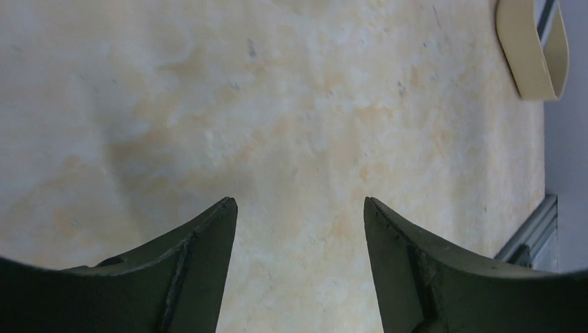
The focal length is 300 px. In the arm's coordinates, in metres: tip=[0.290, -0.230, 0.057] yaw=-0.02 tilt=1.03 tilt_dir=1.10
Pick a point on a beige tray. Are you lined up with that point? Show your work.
Beige tray: pixel (539, 65)
Where the gripper would land if lowered vertically: (256, 198)
Offset right in the image ≈ 0.409 m
Offset up in the image ≈ 0.160 m
Image right, in the arm's axes = (cos(yaw), sin(yaw)) = (cos(-0.02), sin(-0.02)) = (1.000, -0.020)
Image up, in the arm's axes = (-sin(yaw), cos(yaw)) = (0.020, 1.000)
Move = offset right · image right + offset up · image up = 0.409 · (1.000, -0.020) + 0.160 · (0.020, 1.000) = (0.412, 0.152) m
New position = tip + move = (0.290, -0.230) + (0.412, 0.152) = (0.702, -0.078) m
Length of the move = √(0.412² + 0.152²) = 0.439 m
Lined up (within 0.02 m)? 0.439 ≥ 0.02, so no
